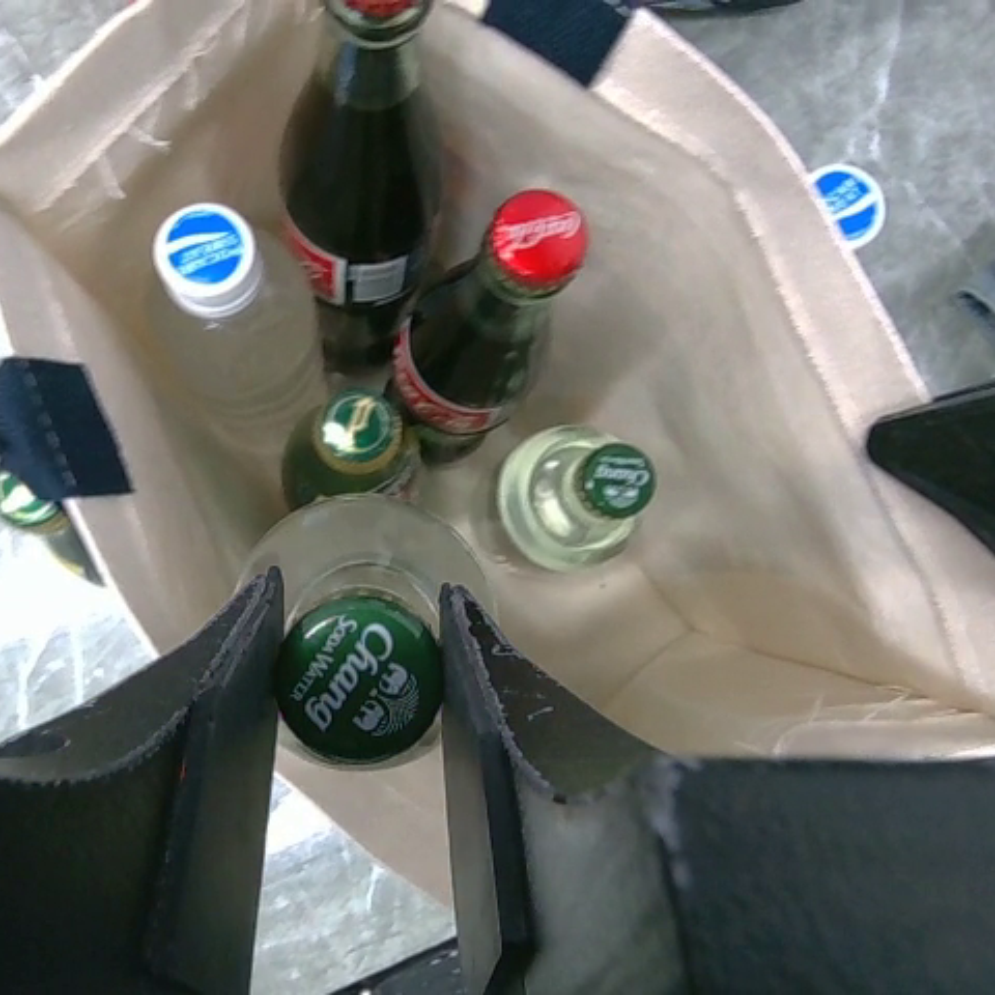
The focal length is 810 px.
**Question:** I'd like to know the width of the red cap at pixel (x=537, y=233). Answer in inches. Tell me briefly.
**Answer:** Best guess: 1.0 inches.

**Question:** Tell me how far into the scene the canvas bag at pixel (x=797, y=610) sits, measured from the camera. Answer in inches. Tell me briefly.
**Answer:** Roughly 12.8 inches.

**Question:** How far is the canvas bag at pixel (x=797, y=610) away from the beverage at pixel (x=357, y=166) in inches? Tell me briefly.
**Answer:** Just about 9.4 inches.

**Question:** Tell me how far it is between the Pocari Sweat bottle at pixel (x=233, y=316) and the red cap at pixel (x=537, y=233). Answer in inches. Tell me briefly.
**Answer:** The distance is about 4.2 inches.

